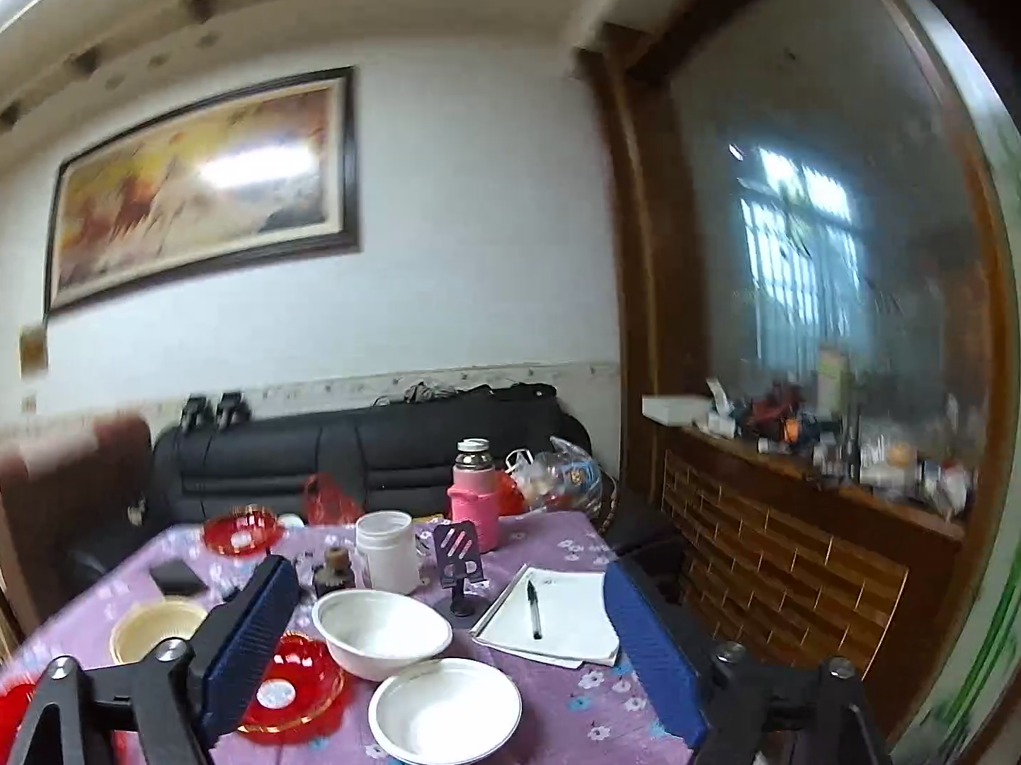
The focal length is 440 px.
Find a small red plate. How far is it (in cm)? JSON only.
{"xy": [248, 531], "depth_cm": 79.5}
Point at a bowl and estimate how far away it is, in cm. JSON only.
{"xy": [374, 633], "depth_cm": 45.4}
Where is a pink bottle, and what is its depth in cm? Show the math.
Pixel: (473, 489)
Edges: (449, 496), (496, 494)
Apparent size = sqrt((496 - 449)^2 + (496 - 494)^2) = 47 px
Actual size: about 7.5 cm
Depth = focal length * actual size / apparent size = 440 * 7.5 / 47 = 70.2 cm
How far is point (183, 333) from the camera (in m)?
1.718
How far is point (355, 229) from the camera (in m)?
1.681
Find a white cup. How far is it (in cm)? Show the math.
Pixel: (386, 540)
Edges: (365, 559), (416, 546)
Apparent size = sqrt((416 - 365)^2 + (559 - 546)^2) = 53 px
Actual size: about 7.2 cm
Depth = focal length * actual size / apparent size = 440 * 7.2 / 53 = 59.8 cm
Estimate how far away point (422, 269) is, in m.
1.752
